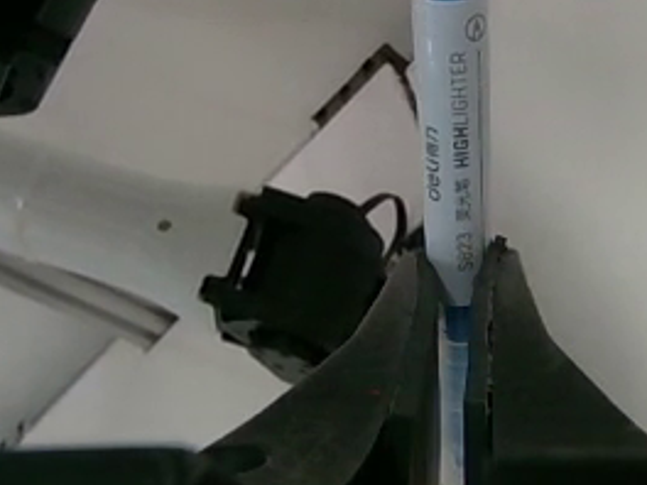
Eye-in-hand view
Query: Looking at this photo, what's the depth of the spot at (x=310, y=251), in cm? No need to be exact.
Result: 48 cm.
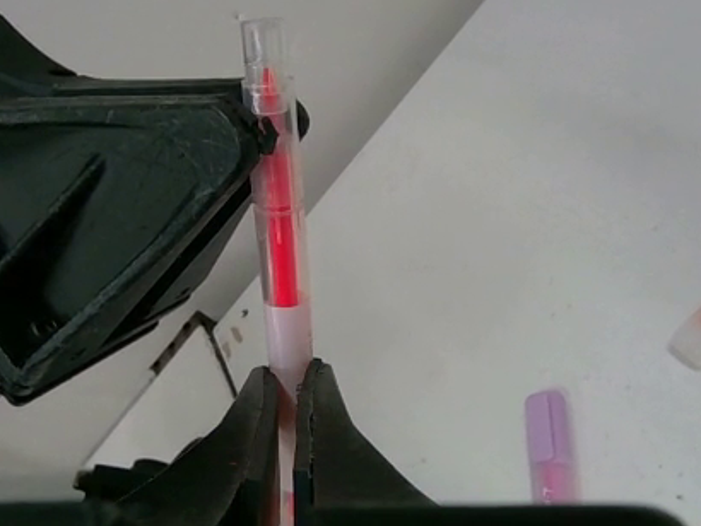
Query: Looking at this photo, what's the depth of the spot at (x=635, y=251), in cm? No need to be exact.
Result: 42 cm.
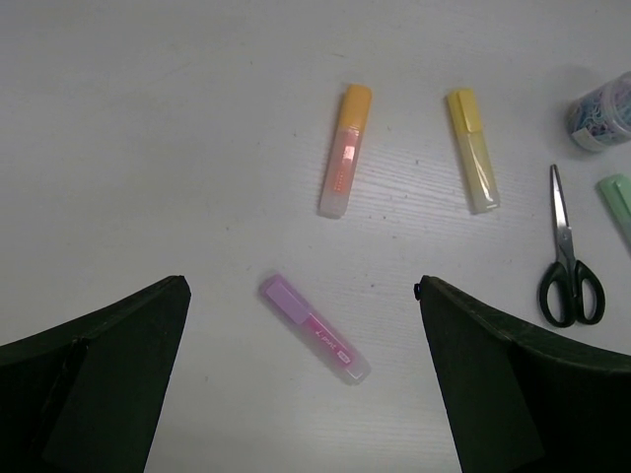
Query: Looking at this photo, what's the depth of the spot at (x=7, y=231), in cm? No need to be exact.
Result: 31 cm.
